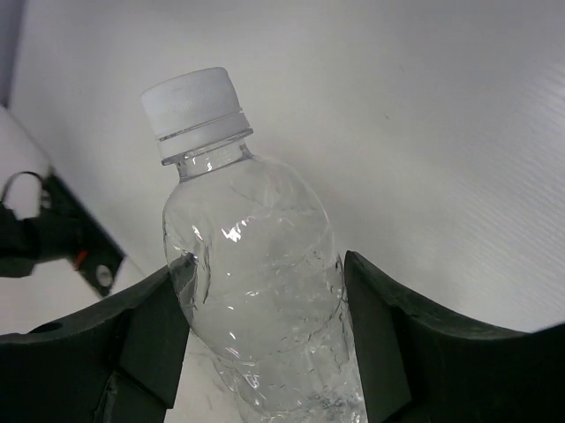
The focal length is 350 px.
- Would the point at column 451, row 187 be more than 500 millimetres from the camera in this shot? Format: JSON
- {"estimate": false}
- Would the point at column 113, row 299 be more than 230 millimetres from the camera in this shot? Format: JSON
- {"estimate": false}
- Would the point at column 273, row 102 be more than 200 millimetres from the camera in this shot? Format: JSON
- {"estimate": true}
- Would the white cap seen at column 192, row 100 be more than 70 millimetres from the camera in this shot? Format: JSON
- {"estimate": true}
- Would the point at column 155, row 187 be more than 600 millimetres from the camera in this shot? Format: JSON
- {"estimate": false}
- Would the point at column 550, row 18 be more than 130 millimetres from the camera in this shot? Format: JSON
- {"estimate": true}
